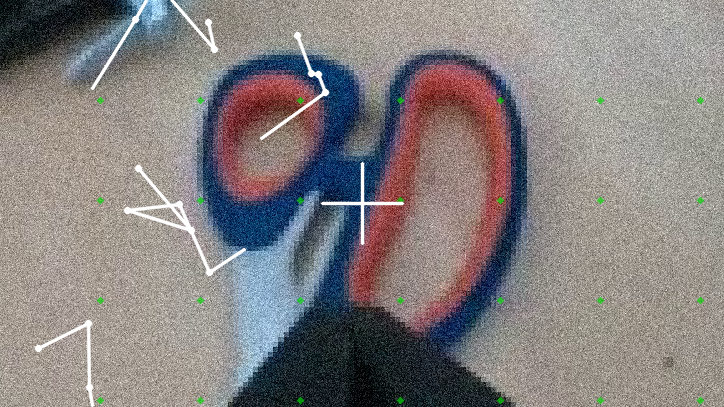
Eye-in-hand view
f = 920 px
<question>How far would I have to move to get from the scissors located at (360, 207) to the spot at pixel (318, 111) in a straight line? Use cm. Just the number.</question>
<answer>2.8</answer>
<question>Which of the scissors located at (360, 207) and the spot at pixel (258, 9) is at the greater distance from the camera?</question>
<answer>spot at pixel (258, 9)</answer>
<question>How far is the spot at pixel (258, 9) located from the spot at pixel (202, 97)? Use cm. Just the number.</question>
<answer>3.2</answer>
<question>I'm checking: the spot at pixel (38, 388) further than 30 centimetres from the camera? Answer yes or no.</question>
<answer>no</answer>
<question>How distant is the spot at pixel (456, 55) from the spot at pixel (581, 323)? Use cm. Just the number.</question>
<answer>7.2</answer>
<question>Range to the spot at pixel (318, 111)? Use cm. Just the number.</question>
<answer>22.8</answer>
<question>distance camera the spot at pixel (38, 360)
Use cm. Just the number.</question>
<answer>20.9</answer>
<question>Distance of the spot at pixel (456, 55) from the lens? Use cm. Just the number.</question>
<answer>23.4</answer>
